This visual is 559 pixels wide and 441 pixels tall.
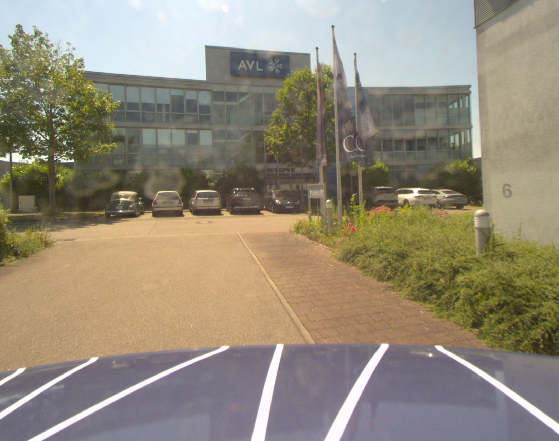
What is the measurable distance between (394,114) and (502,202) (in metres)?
25.0

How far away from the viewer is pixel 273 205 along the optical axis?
64.2 ft

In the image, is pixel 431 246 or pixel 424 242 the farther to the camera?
pixel 424 242

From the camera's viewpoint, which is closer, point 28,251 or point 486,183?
point 28,251

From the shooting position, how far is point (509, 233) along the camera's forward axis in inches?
326

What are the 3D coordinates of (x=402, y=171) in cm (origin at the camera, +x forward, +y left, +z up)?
(3125, -1256, 503)

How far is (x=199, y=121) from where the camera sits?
27.0m

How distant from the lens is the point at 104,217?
59.5 ft

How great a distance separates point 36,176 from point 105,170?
16.8 feet

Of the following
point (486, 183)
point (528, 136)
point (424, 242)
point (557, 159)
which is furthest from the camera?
point (486, 183)

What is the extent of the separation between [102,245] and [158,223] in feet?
20.8

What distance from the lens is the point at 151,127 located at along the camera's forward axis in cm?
2574

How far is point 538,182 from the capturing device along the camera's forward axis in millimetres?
7409

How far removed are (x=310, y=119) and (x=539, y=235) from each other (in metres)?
15.7

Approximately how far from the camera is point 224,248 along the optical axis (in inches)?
350

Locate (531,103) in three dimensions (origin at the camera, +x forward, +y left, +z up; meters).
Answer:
(7.33, -6.17, 2.87)

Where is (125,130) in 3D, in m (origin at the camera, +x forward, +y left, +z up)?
(25.33, 12.97, 7.63)

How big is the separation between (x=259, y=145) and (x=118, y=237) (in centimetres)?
2431

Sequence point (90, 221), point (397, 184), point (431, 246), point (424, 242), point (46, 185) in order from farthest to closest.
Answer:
point (397, 184), point (46, 185), point (90, 221), point (424, 242), point (431, 246)

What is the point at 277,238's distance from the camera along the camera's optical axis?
10747 millimetres

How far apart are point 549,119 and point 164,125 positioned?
25.7m

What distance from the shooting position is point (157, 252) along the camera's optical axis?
847 centimetres

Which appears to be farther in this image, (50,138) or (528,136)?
(50,138)
